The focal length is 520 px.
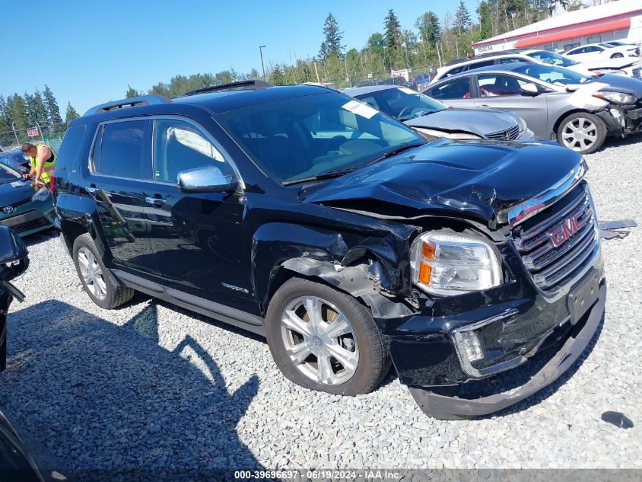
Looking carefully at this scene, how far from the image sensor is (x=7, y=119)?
2590 inches

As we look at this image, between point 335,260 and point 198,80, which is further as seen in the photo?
point 198,80

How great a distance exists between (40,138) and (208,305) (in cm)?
3430

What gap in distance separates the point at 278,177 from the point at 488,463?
6.71ft

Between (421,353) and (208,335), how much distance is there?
2441 millimetres

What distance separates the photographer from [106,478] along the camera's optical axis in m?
2.99

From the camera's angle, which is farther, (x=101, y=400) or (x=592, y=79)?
(x=592, y=79)

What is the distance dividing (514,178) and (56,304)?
5449 millimetres

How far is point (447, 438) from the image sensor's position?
2828 millimetres

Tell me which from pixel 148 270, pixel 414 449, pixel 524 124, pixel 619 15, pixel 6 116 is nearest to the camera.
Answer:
pixel 414 449

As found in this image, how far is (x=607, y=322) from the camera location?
364 centimetres

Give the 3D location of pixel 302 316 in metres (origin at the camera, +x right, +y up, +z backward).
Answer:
(-0.12, -0.48, -3.33)

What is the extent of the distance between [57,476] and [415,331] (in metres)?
1.72

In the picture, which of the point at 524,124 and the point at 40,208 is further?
the point at 40,208

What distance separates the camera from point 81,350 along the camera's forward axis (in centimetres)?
473

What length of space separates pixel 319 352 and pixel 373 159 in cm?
138

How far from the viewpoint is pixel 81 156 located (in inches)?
202

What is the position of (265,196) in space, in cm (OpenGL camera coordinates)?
(-35, 28, -328)

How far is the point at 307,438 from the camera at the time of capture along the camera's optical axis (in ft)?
9.91

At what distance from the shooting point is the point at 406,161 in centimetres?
327

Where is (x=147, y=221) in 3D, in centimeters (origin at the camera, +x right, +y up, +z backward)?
(-140, 15, -420)

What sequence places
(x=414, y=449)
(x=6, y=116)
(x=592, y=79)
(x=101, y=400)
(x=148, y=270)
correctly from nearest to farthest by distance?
(x=414, y=449), (x=101, y=400), (x=148, y=270), (x=592, y=79), (x=6, y=116)

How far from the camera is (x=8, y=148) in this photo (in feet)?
114
